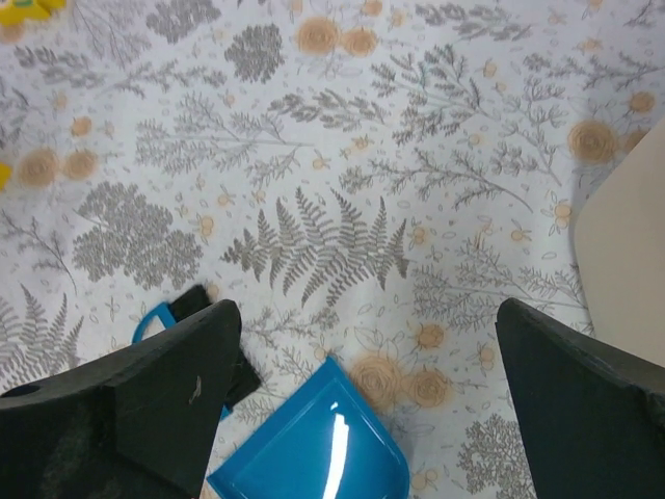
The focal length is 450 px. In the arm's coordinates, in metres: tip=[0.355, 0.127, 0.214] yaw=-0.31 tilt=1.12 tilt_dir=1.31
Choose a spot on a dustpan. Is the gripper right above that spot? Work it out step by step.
Dustpan: pixel (311, 457)
Spot straight below the gripper: (398, 342)
Error right in the picture: about -0.068 m
Error up in the picture: about -0.086 m
Picture right, in the arm's axes = (cos(yaw), sin(yaw)) = (cos(-0.31), sin(-0.31)) = (0.952, -0.305)
Picture up, in the arm's axes = (-sin(yaw), cos(yaw)) = (0.305, 0.952)
Move = error right * picture right + error up * picture up = -0.068 * (0.952, -0.305) + (-0.086) * (0.305, 0.952) = (-0.091, -0.061) m
Target = tip + move = (0.355, 0.127) + (-0.091, -0.061) = (0.264, 0.066) m
Distance to move = sqrt((-0.091)^2 + (-0.061)^2) = 0.110 m
Lined up (within 0.02 m)? 0.110 >= 0.02, so no
